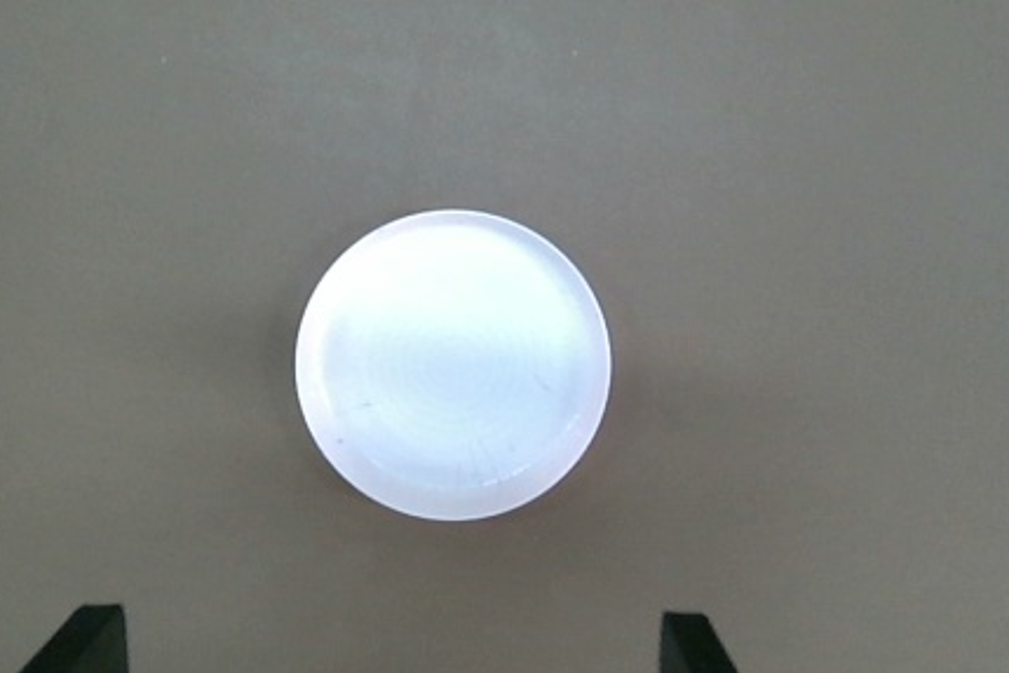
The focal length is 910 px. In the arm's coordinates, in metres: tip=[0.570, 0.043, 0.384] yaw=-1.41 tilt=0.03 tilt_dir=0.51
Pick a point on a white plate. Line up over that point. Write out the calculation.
White plate: pixel (451, 359)
Where the gripper would land: (444, 348)
Offset right in the image ~ 0.005 m
Offset up in the image ~ -0.007 m
Image right, in the arm's axes = (cos(yaw), sin(yaw)) = (cos(-1.41), sin(-1.41)) = (0.160, -0.987)
Image up, in the arm's axes = (-sin(yaw), cos(yaw)) = (0.987, 0.160)
Move = offset right * image right + offset up * image up = 0.005 * (0.160, -0.987) + (-0.007) * (0.987, 0.160) = (-0.006, -0.006) m
New position = tip + move = (0.570, 0.043) + (-0.006, -0.006) = (0.564, 0.037) m
Distance to move = sqrt((-0.006)**2 + (-0.006)**2) = 0.008 m
Lined up already (within 0.02 m)? 0.008 < 0.02, so yes
